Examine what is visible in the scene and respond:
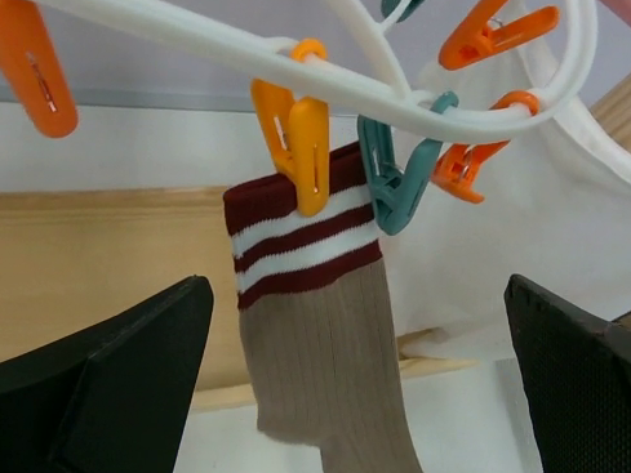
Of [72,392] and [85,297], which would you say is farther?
[85,297]

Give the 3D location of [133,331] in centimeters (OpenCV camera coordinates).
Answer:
(-3.7, 1.9, 10.5)

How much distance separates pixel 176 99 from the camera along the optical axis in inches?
26.67

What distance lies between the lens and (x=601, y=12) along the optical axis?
0.616 meters

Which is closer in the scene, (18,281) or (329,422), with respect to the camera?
(329,422)

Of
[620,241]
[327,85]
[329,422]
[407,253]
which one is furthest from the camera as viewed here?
[407,253]

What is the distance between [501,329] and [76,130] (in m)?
0.539

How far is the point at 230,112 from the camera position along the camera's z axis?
68.6cm

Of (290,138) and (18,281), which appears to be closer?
(290,138)

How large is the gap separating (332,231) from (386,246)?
1.024ft

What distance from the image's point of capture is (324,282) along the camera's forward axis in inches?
8.12

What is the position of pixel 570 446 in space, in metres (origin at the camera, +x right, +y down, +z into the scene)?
(0.053, 0.044, 0.101)

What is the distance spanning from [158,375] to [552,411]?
89mm

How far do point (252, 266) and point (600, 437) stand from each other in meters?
0.143

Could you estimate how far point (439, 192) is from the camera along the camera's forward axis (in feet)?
1.439

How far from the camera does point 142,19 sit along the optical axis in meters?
0.121

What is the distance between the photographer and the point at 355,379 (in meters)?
0.229

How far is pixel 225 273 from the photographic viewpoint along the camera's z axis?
59.2 cm

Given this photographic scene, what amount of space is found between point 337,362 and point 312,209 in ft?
0.249

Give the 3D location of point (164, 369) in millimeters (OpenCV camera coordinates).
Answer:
(-35, 30, 119)

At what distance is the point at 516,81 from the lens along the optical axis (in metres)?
0.322

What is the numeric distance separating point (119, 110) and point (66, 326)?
0.918ft

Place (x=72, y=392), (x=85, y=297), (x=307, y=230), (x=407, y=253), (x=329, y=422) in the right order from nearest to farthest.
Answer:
(x=72, y=392), (x=307, y=230), (x=329, y=422), (x=407, y=253), (x=85, y=297)
